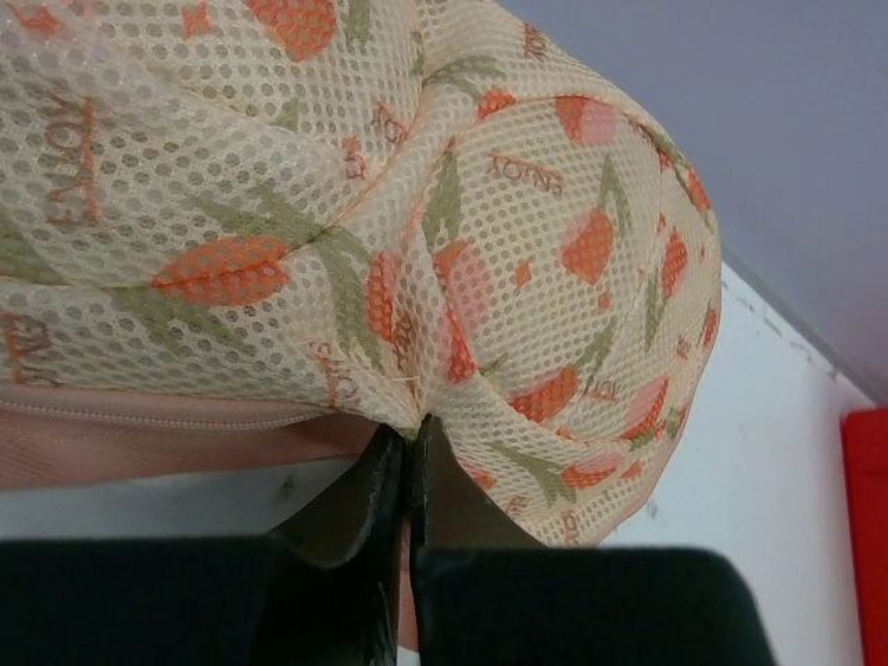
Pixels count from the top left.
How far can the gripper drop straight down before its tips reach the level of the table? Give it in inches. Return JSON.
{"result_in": 0.9}

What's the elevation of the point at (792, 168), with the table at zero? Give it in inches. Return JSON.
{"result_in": 1.8}

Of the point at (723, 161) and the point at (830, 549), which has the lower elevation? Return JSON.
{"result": "point at (830, 549)"}

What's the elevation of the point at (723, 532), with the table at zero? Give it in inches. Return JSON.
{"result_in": 0.0}

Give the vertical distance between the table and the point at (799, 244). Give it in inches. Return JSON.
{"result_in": 0.9}

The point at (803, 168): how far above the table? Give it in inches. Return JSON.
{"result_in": 2.0}

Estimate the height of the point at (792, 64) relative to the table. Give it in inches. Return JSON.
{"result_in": 2.9}

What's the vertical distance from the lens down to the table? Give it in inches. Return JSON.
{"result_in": 5.8}

